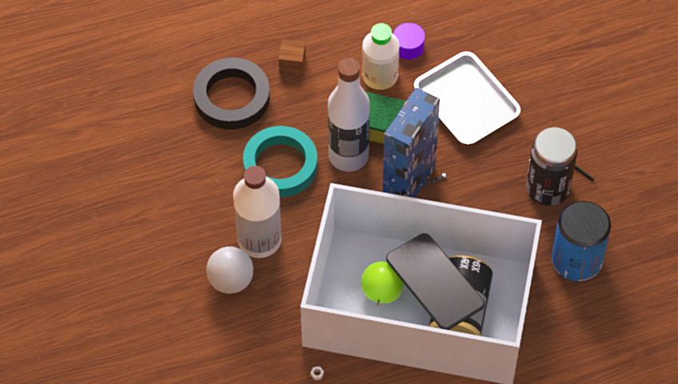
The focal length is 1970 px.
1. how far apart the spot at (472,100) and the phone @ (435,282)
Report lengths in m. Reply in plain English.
Around 0.37 m.
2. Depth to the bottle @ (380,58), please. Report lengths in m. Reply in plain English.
It's 2.93 m away.
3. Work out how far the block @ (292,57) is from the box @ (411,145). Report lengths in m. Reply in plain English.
Roughly 0.33 m in a straight line.
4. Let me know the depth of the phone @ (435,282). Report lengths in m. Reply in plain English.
About 2.74 m from the camera.
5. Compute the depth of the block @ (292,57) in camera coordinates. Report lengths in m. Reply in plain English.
That's 2.99 m.
